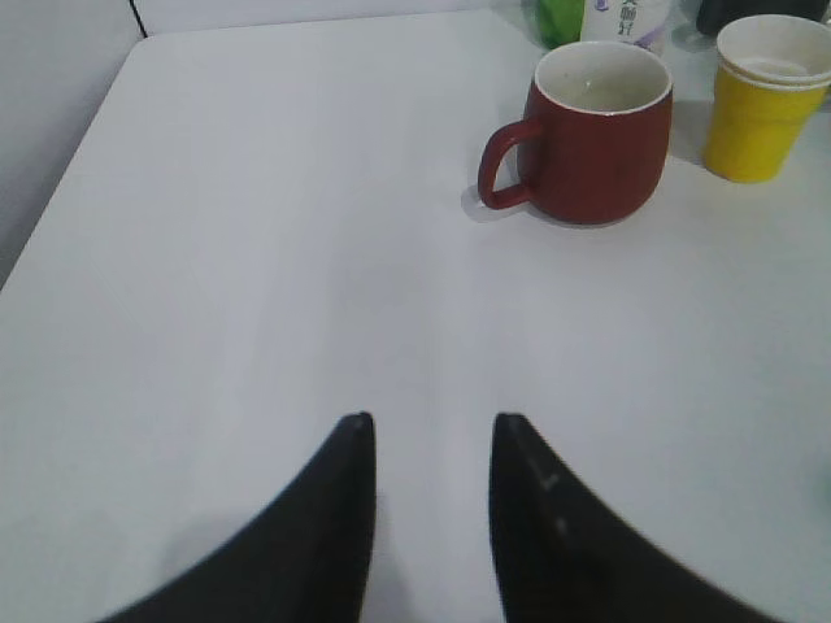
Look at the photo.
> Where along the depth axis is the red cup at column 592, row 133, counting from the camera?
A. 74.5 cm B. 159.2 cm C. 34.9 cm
C.
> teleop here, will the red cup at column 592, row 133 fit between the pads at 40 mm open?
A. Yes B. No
B.
